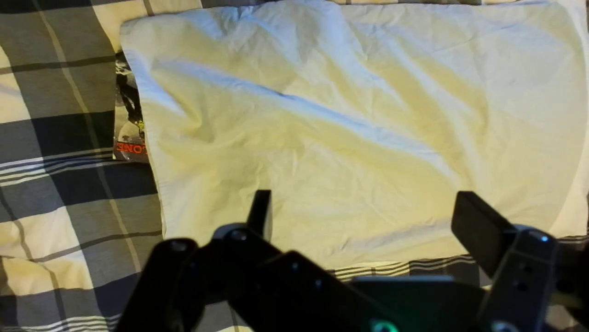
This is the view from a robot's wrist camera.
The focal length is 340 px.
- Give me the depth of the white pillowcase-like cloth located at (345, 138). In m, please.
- 0.535 meters
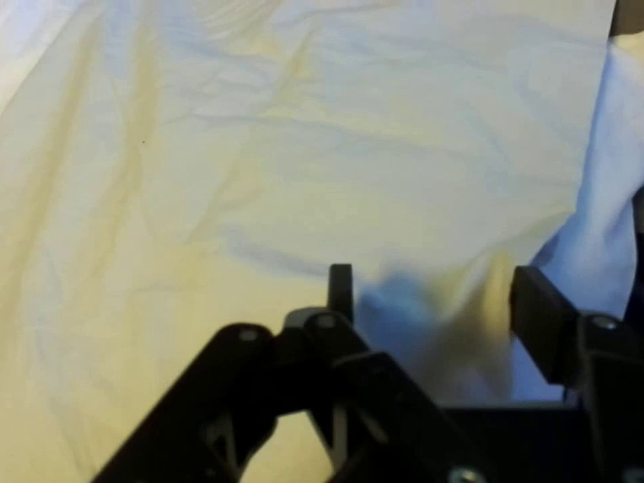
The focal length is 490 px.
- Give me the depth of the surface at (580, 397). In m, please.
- 0.092 meters
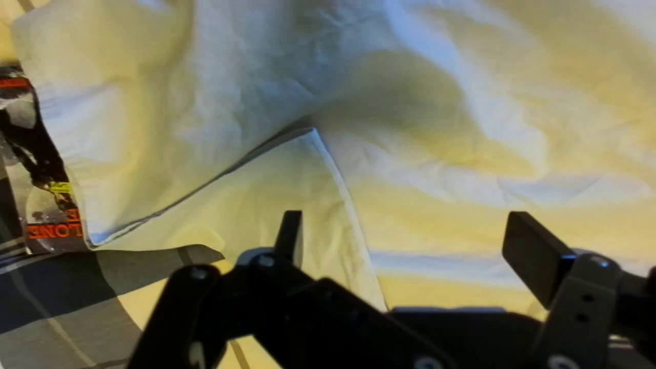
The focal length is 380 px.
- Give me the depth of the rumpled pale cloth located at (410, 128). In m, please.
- 0.285 meters
